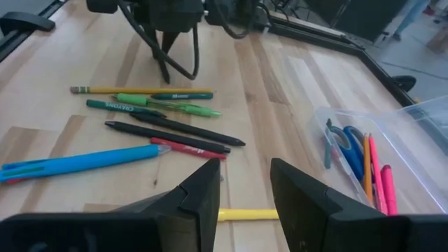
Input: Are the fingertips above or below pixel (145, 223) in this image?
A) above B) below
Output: A) above
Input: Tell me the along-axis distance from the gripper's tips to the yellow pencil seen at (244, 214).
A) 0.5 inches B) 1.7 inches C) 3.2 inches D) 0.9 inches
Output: C) 3.2 inches
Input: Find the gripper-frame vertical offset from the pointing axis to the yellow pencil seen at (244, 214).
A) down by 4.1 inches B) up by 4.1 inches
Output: A) down by 4.1 inches
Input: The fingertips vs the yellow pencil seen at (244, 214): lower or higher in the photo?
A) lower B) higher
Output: B) higher
